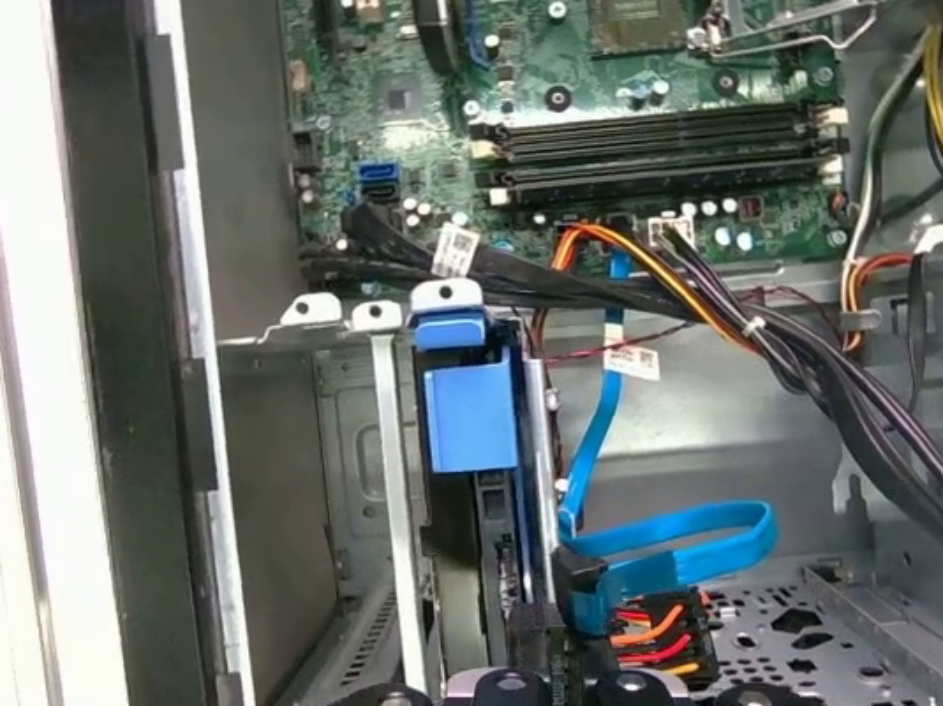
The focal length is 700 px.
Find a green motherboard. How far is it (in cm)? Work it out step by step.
Location: (571, 90)
Opposite edges: (289, 100), (838, 100)
Span in pixels = 838 - 289 = 549 px
Real span ≈ 24.5 cm
Distance = focal length * real span / span in pixels = 700 * 24.5 / 549 = 31.2 cm
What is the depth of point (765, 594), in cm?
31.8
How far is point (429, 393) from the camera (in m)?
0.174
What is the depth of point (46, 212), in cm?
33.8
